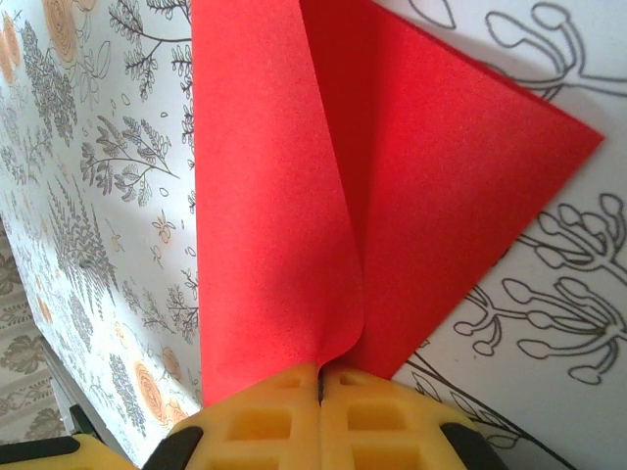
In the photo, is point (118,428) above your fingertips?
No.
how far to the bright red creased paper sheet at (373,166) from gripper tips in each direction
0.009 m to the right, 0.054 m up and 0.004 m back to get there.
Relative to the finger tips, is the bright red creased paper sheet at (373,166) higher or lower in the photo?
The bright red creased paper sheet at (373,166) is higher in the photo.
